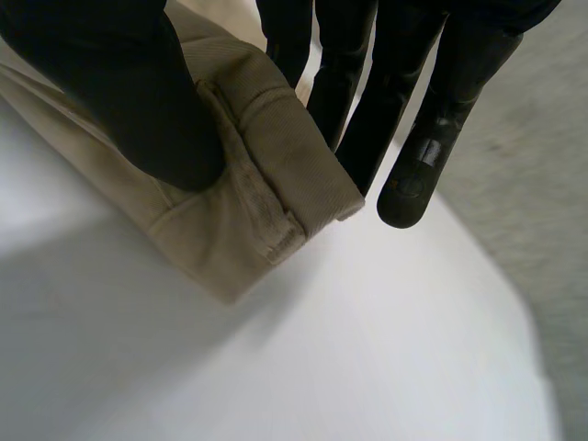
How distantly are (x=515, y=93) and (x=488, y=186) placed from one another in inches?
5.47

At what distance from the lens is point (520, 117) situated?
0.51 meters

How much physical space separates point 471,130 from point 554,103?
10.5 centimetres

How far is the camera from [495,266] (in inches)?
23.24

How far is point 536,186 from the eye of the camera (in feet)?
1.74

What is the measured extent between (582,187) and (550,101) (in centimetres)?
13.1

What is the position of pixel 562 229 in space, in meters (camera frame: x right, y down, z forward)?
(0.404, 0.017, 0.533)

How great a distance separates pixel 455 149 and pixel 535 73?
13.9 cm

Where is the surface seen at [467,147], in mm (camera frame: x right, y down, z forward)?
(271, -108, 554)

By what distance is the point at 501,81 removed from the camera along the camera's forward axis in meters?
0.51

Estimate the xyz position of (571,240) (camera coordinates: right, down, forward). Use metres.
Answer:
(0.417, 0.034, 0.532)

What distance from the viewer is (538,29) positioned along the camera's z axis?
472mm

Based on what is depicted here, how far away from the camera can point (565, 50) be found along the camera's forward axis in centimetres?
46.6

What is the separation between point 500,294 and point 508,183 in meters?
0.17

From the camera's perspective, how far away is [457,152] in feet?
1.84

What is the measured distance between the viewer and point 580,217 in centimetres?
51.8

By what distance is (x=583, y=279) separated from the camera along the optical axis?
54.2 cm

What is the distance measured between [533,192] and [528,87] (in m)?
0.15
